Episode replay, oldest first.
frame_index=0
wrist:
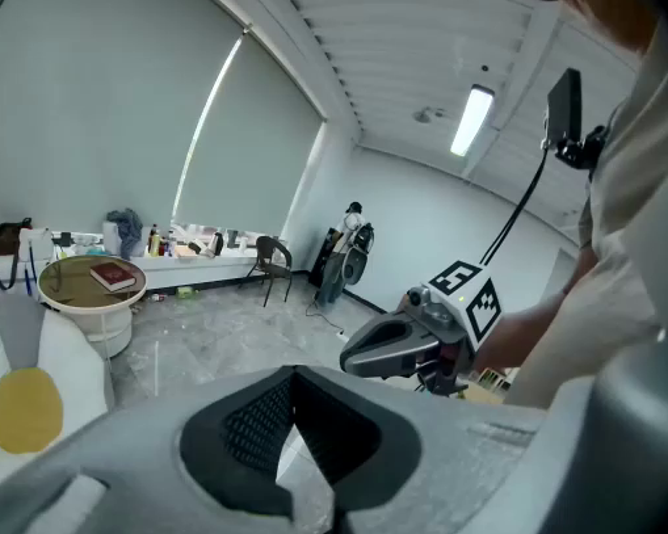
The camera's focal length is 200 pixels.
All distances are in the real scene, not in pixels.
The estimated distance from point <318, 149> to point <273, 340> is 2.70m.
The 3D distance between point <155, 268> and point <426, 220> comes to 3.77m.
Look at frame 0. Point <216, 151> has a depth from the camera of 1.45m.
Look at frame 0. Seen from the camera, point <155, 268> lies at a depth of 1.21m.
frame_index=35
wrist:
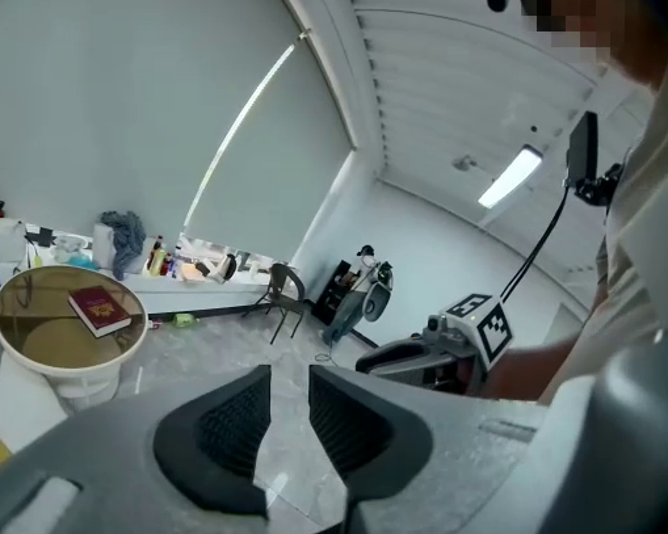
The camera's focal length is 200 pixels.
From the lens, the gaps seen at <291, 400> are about 1.28m away.
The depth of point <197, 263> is 1.34m.
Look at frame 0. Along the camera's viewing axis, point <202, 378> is 0.93m out.
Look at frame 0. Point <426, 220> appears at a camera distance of 3.31m.
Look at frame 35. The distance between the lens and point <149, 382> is 0.68m.
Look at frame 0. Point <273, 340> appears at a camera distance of 1.64m.
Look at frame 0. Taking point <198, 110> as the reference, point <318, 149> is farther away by 1.61m.
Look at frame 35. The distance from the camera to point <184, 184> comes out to 1.00m.
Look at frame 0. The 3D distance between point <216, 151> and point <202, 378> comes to 1.85m.
